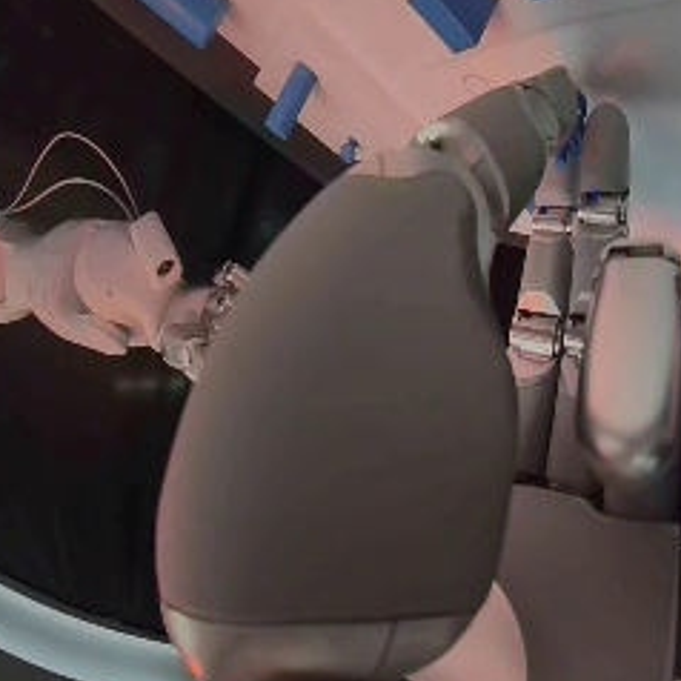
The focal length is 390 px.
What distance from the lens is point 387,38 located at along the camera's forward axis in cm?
15.8

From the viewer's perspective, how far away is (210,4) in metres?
0.218

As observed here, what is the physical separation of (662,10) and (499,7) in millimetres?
50

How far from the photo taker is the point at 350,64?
0.652 ft

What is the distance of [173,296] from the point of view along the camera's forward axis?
1.333 ft

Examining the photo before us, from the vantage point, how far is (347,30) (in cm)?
17.4

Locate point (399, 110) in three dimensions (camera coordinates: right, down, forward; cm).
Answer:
(3.1, -11.1, 21.5)

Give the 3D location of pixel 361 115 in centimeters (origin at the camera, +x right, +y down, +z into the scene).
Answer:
(0.9, -11.7, 23.8)

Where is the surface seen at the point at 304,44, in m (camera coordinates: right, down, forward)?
(-0.028, -0.131, 0.197)

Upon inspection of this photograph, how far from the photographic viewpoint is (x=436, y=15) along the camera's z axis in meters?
0.090

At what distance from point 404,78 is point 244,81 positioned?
0.295 m

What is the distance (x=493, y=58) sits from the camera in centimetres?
12.5

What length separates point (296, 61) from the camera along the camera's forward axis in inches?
8.65

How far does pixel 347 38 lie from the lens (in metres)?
0.182

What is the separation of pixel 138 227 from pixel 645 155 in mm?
416

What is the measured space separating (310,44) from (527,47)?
0.431 ft
